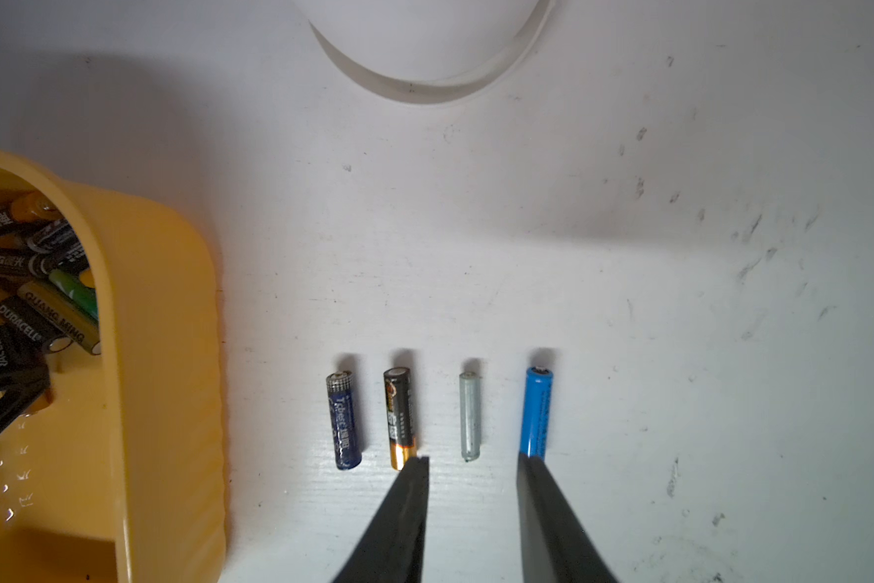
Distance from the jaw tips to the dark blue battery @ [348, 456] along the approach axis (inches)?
About 2 in
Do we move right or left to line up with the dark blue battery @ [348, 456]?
Left
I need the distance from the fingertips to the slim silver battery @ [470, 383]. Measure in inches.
About 3 in
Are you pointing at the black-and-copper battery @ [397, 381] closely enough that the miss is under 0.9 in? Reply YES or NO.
NO
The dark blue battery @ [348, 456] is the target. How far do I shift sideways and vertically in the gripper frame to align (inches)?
3 in to the left and 3 in down
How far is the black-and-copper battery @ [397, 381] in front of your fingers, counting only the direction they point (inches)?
About 3 in
